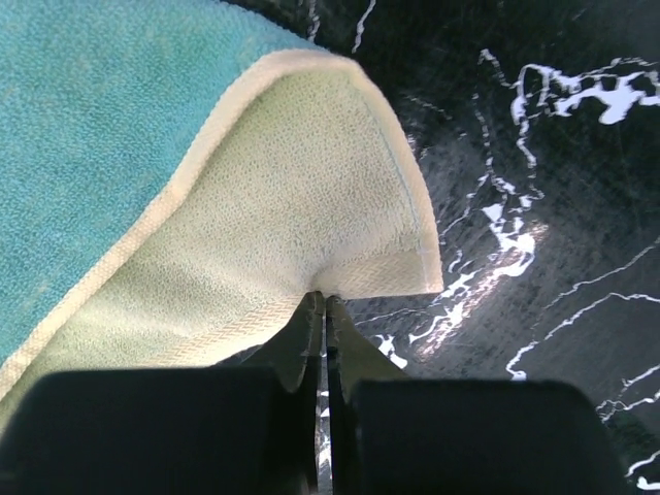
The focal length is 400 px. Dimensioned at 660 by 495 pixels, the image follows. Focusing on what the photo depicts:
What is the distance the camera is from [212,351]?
0.155m

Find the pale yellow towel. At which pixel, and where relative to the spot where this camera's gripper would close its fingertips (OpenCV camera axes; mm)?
[258, 196], offset (-21, -37, -22)

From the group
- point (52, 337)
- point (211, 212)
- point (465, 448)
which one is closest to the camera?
point (465, 448)

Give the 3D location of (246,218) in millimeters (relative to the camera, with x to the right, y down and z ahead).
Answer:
(-27, -11, 130)

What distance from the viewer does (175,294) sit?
14.3 centimetres

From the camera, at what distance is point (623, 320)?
154 millimetres

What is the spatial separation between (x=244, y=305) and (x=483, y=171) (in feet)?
0.305

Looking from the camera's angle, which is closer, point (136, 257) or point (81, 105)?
point (81, 105)

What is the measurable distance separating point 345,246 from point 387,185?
0.081 feet

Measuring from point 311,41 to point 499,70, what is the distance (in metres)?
0.054

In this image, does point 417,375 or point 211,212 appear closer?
point 211,212

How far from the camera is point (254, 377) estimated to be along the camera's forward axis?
3.4cm

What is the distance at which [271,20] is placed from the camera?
109 mm

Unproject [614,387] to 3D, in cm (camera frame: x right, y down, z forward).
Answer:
(12.2, 5.9, 17.2)

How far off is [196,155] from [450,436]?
4.36 inches

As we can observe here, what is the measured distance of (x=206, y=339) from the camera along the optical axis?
0.152 metres

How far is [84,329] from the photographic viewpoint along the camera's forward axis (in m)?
0.149

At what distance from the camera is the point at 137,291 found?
0.467 ft
